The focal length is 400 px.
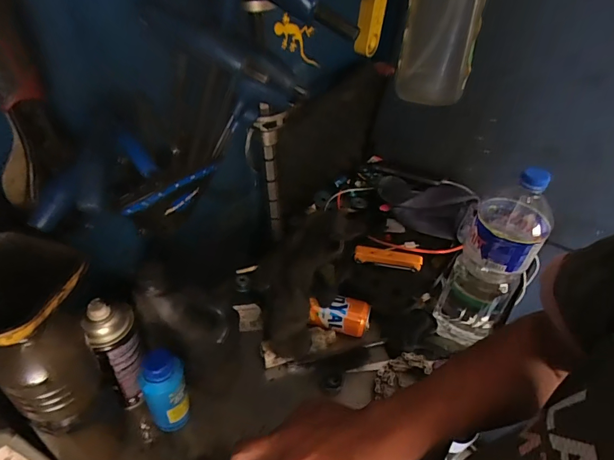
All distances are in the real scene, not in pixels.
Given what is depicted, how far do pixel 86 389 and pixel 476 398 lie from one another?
1.220 feet

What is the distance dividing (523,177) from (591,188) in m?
0.357

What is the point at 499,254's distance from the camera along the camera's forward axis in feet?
1.639

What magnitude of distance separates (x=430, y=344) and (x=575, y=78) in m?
0.532

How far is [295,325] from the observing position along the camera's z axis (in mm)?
602

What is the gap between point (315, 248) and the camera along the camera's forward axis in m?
0.634

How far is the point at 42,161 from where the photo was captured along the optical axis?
0.327m

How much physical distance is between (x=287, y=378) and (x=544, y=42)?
0.655 metres

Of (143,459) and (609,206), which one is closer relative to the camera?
(143,459)

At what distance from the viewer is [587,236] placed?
2.447 feet

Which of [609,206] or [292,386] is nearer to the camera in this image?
[292,386]

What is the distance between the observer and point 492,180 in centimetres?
89.9

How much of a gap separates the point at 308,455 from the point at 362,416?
0.205ft

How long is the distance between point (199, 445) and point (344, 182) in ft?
1.799

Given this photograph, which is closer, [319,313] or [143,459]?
[143,459]

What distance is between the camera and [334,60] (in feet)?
2.097

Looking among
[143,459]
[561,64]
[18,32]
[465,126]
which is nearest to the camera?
[18,32]

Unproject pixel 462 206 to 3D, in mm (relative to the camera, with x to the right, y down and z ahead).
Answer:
(288, -44, 730)

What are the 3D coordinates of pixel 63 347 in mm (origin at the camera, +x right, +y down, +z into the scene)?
(-223, 108, 363)

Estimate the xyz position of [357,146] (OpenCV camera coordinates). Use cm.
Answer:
(11.1, -18.5, 86.8)

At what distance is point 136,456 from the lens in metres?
0.492

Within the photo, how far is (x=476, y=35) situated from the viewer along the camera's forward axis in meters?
0.294

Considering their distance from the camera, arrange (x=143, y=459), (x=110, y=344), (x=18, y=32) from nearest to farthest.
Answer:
(x=18, y=32) < (x=110, y=344) < (x=143, y=459)
